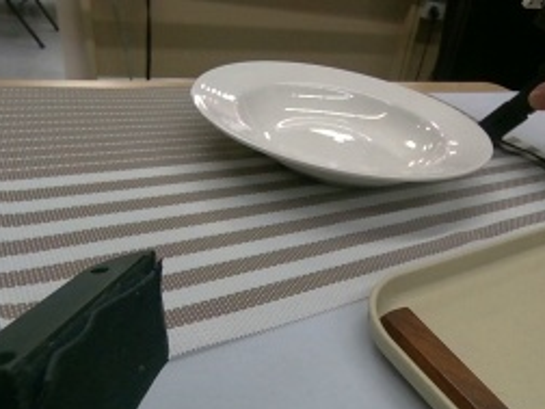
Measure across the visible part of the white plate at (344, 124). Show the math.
True size ≈ 19.7 cm
Edges: (194, 90), (483, 162)
Size in the image = sqrt((483 - 194)^2 + (162 - 90)^2) = 298 px
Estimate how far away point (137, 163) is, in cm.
28.6
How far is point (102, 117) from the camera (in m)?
0.33
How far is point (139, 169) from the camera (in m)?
0.28
